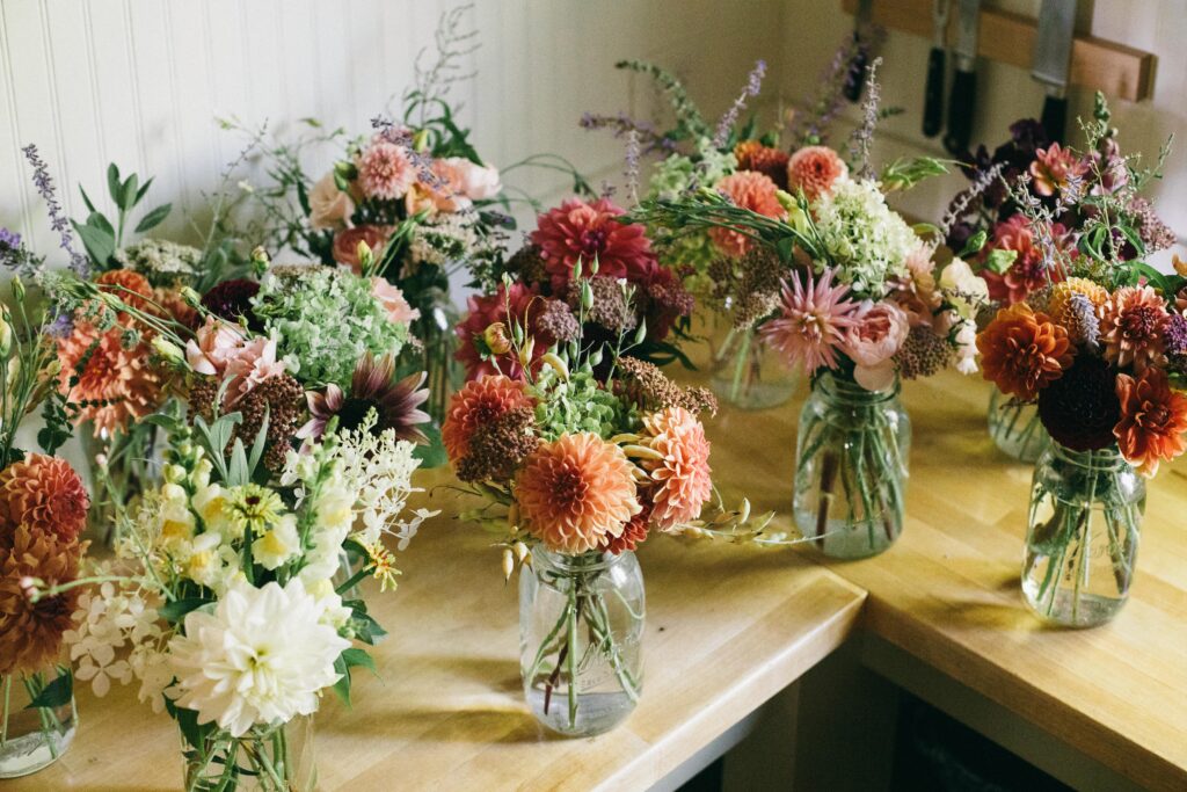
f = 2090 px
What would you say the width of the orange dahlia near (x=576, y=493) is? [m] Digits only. 0.09
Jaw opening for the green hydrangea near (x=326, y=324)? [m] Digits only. 0.12
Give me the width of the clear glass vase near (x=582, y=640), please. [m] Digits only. 0.10
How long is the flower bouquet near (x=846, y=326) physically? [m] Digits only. 0.41
